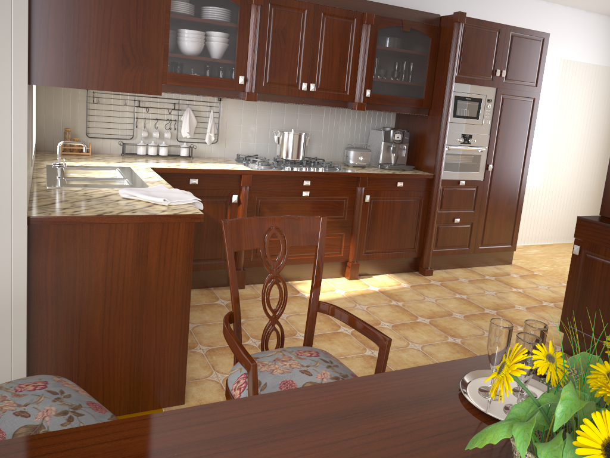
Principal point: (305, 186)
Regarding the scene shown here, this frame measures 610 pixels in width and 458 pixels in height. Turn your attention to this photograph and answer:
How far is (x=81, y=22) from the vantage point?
5.86ft

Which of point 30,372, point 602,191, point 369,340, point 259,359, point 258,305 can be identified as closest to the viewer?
point 259,359

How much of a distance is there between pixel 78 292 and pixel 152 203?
448 mm

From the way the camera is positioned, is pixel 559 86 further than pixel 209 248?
Yes

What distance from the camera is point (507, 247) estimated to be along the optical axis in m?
4.66

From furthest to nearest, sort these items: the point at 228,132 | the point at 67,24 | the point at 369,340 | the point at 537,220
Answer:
the point at 537,220 → the point at 228,132 → the point at 369,340 → the point at 67,24

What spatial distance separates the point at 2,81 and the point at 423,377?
147cm

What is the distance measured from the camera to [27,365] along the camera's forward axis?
1889 mm

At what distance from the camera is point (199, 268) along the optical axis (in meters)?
3.44

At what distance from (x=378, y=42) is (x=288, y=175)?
1.21 meters

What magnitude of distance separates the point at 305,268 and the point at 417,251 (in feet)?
3.22

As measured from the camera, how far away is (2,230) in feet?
5.53

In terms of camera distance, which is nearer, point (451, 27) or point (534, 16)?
point (451, 27)

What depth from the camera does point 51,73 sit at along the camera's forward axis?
1.77 meters

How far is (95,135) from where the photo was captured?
3556mm

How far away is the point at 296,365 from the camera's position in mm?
1372

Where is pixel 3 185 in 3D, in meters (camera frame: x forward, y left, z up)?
(1.67, 0.95, 0.01)

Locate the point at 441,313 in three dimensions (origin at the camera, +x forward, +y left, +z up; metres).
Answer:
(3.43, -0.89, -0.83)

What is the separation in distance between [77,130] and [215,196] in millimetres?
1035

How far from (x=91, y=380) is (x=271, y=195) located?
1.81 meters

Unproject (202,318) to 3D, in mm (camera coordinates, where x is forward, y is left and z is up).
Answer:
(3040, 590, -757)

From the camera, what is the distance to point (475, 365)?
1137mm

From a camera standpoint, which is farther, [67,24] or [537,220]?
[537,220]
